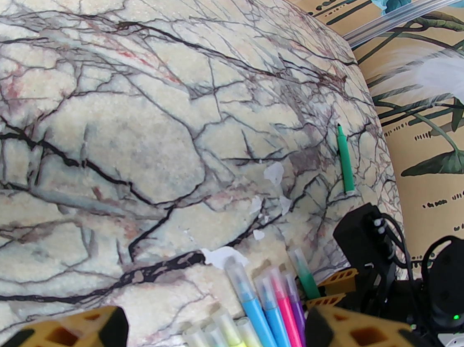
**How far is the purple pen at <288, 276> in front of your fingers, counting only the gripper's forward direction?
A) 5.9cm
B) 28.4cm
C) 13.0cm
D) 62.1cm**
C) 13.0cm

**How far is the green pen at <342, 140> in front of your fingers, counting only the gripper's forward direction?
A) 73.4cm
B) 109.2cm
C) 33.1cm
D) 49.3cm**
C) 33.1cm

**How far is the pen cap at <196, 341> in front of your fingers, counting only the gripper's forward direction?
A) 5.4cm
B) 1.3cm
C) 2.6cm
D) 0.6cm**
A) 5.4cm

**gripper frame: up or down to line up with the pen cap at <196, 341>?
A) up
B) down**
B) down

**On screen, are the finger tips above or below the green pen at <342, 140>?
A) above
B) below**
B) below

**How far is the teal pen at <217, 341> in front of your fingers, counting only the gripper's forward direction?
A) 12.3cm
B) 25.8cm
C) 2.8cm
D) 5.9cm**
D) 5.9cm

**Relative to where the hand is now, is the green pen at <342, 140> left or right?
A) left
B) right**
B) right

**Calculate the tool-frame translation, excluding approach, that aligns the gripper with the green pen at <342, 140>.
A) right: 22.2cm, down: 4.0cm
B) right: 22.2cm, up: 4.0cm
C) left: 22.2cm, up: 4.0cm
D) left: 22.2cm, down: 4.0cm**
A) right: 22.2cm, down: 4.0cm

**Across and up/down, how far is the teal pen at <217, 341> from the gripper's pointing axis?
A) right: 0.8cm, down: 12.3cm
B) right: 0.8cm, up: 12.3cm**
A) right: 0.8cm, down: 12.3cm

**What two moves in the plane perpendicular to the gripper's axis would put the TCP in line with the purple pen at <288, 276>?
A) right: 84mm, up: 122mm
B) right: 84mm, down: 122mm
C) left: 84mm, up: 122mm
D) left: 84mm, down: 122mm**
B) right: 84mm, down: 122mm

